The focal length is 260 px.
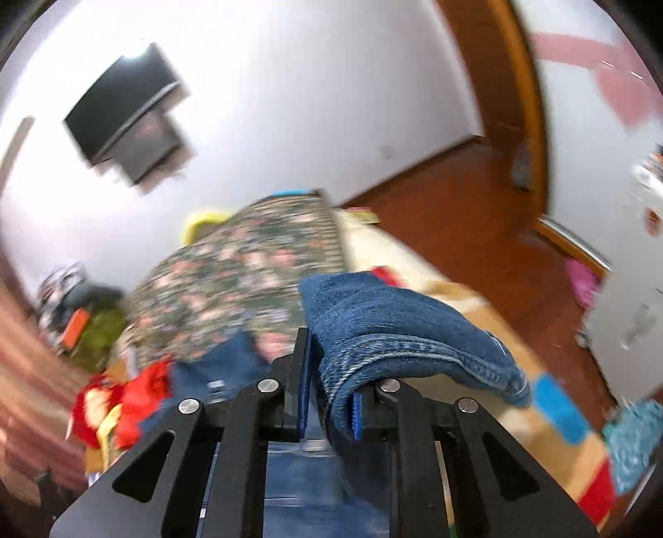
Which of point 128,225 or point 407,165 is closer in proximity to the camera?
point 128,225

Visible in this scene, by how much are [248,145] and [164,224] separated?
72.5 centimetres

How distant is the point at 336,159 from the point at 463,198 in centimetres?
81.0

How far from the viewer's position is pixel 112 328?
52.65 inches

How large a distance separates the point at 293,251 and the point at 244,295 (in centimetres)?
16.1

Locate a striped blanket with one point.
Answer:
(559, 418)

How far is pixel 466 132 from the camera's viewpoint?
159.9cm

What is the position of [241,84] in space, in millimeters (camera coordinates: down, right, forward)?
(-1046, -452, 1070)

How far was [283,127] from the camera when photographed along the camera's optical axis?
1294mm

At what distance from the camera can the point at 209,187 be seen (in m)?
1.358

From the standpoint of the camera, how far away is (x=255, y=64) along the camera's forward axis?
40.14 inches

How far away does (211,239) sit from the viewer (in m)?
0.841

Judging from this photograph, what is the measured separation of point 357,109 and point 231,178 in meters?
0.881

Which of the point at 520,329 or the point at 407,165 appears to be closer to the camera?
the point at 520,329

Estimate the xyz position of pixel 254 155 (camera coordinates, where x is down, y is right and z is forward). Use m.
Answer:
(-0.688, -0.406, 1.340)

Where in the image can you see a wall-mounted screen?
[124,107]

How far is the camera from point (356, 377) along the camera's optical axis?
0.263 ft

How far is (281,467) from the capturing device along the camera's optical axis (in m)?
0.237
